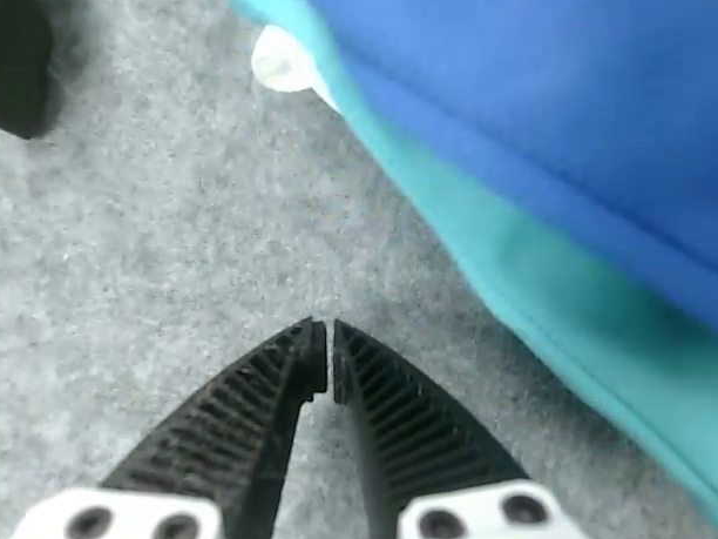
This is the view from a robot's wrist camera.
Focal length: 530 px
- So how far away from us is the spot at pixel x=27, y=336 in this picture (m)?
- 0.13 meters
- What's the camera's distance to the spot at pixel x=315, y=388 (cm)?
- 12 centimeters
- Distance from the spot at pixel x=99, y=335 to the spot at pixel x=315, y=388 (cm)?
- 6 centimeters
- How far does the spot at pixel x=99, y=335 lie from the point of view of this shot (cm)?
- 13 centimeters
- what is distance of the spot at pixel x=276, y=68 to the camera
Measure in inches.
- 5 inches
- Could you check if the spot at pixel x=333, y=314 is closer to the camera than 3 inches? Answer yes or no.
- no
